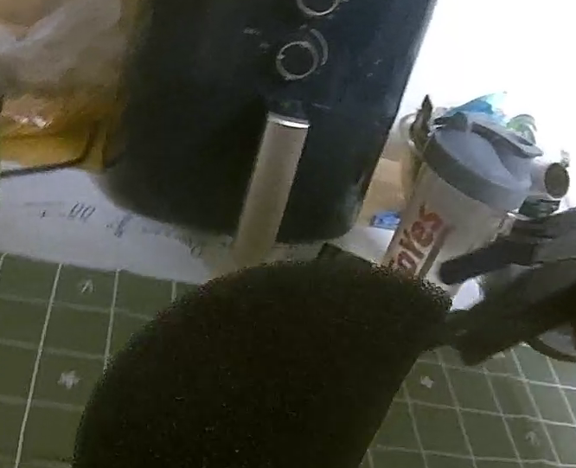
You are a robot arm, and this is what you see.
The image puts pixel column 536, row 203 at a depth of 63.6 cm.
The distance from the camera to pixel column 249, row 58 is 47.2 cm.
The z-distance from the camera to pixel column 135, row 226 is 55.0 cm.
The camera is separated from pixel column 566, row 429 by 52.0 cm.
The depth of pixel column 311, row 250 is 59.3 cm.
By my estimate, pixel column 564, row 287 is 31.5 cm from the camera.
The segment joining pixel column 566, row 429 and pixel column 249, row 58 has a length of 40.9 cm.
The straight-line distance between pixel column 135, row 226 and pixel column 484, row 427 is 33.9 cm.
